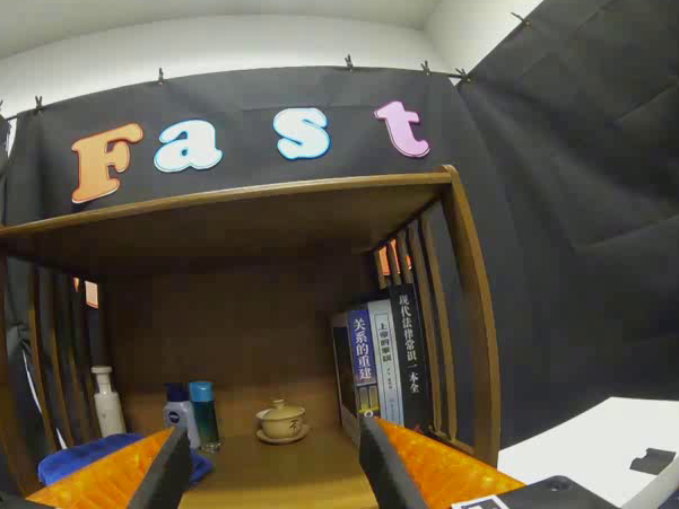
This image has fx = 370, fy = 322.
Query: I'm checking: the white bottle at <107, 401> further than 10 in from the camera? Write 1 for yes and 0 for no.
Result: 1
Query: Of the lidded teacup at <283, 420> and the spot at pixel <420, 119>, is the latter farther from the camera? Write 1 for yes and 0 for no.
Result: 1
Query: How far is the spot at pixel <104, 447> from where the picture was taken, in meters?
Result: about 0.354 m
